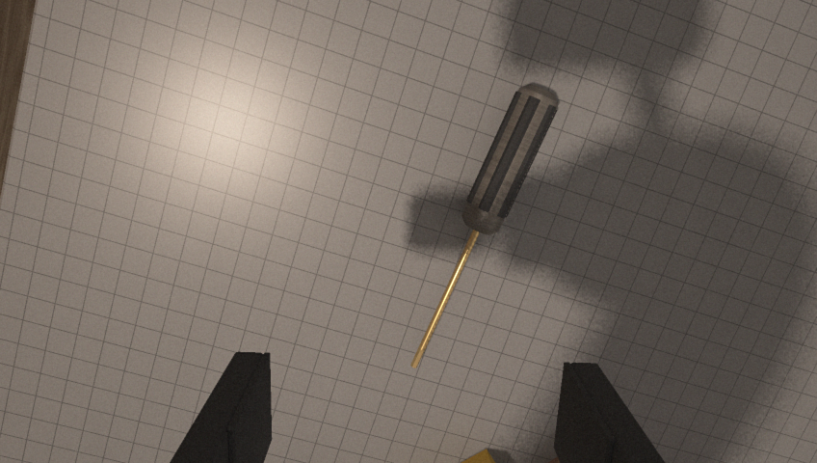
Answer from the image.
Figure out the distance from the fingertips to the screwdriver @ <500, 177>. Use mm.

About 141 millimetres.

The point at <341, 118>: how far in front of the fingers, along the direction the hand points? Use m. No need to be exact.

Something like 0.15 metres.

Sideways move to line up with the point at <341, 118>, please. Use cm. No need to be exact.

Roughly 3 centimetres to the left.

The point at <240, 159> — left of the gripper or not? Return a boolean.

True

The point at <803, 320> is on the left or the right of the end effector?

Should be right.

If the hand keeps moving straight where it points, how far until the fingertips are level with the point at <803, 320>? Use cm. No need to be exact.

16 centimetres in the pointing direction.

